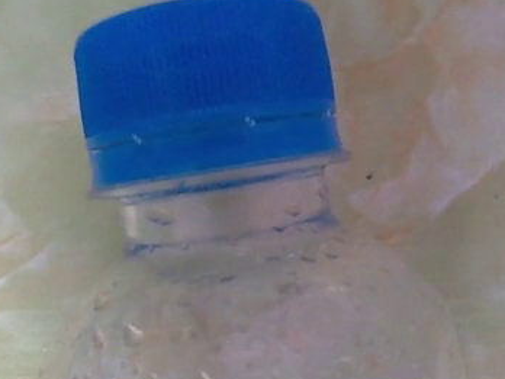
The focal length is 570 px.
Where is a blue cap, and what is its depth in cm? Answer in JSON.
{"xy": [214, 83], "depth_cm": 6.2}
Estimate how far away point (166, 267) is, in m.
0.07
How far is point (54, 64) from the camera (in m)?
0.10
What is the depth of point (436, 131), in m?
0.10
